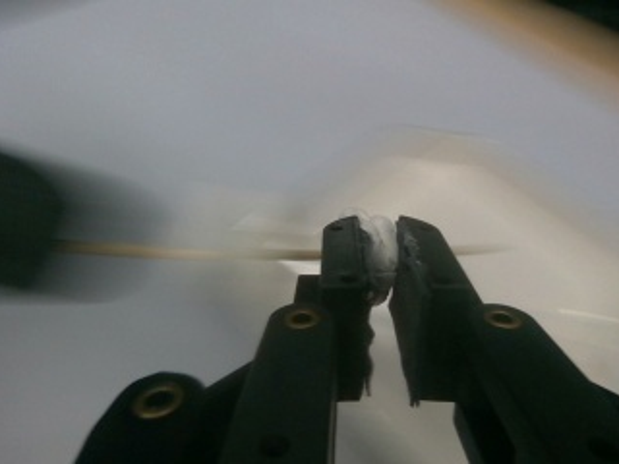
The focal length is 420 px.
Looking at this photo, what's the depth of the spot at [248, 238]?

The spot at [248, 238] sits about 21.1 centimeters away.

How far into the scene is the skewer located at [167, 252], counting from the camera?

That's 20.6 centimeters.

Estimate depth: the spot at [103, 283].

Depth: 19.7 centimeters.

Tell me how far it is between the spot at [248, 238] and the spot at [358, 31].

Around 20.3 centimeters, point to point.

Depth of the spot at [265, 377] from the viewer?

About 6.3 centimeters.

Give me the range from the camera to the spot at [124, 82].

Approximately 28.0 centimeters.

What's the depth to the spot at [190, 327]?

18.5 centimeters, roughly.

